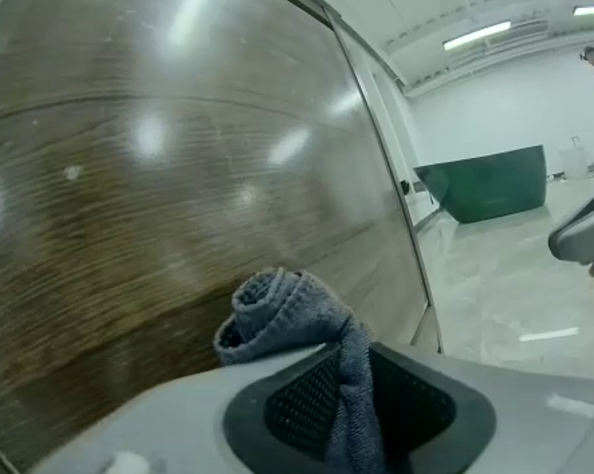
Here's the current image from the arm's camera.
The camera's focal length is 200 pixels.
**Which is at less depth: pixel 455,113 or pixel 427,259? Use a full sentence.**
In the depth comparison of pixel 455,113 and pixel 427,259, the closer one is pixel 427,259.

**Which is at less depth: pixel 487,309 or pixel 201,182? Use a full sentence.**
In the depth comparison of pixel 487,309 and pixel 201,182, the closer one is pixel 201,182.

**Which is at less depth: pixel 402,111 or pixel 473,342? Use a full sentence.**
In the depth comparison of pixel 402,111 and pixel 473,342, the closer one is pixel 473,342.

**What's the z-distance of pixel 389,71 from the camera? Answer in inches. Use a full sentence.**
Looking through the camera, pixel 389,71 is about 107.5 inches away.

